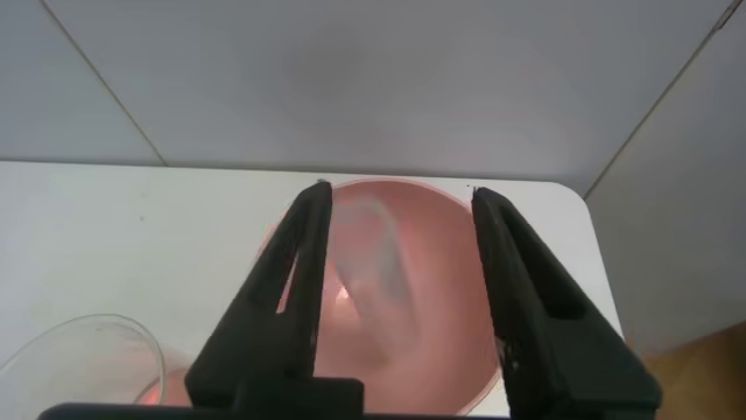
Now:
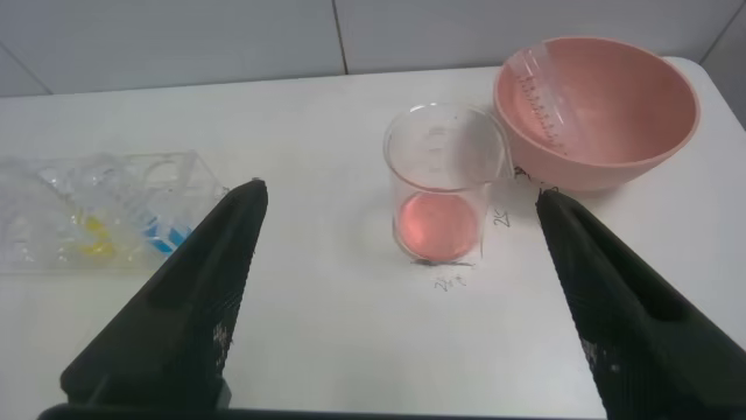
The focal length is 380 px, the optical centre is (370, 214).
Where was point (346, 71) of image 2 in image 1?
[162, 161]
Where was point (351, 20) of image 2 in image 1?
[142, 111]
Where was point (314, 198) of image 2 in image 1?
[43, 361]
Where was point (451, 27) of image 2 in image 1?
[271, 129]
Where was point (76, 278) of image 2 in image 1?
out of view
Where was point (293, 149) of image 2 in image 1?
[51, 276]
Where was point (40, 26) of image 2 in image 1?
out of view
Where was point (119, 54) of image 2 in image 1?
out of view
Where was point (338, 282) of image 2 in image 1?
out of view
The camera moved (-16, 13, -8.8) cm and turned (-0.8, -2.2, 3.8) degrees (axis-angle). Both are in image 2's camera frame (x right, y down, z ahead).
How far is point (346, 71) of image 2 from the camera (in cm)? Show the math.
In image 1: (162, 161)
Lens distortion: small
Without the rotation = (162, 161) rotated by (0.8, 2.2, -3.8) degrees = (177, 170)
Parallax in x = 177 - 346 = -169 px
Pixels from centre = 177 - 370 = -193 px
Depth = (focal length * move right - pixels from centre * move ahead) / parallax = (380 * (-16) - (-193) * (-8.8)) / (-169) = (-6080 - 1698.4) / (-169) = -7778.4 / (-169) = 46.0 cm
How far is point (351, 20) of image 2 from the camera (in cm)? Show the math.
In image 1: (142, 111)
Lens distortion: small
Without the rotation = (142, 111) rotated by (0.8, 2.2, -3.8) degrees = (154, 122)
Parallax in x = 154 - 351 = -197 px
Pixels from centre = 154 - 370 = -216 px
Depth = (focal length * move right - pixels from centre * move ahead) / parallax = (380 * (-16) - (-216) * (-8.8)) / (-197) = (-6080 - 1900.8) / (-197) = -7980.8 / (-197) = 40.5 cm
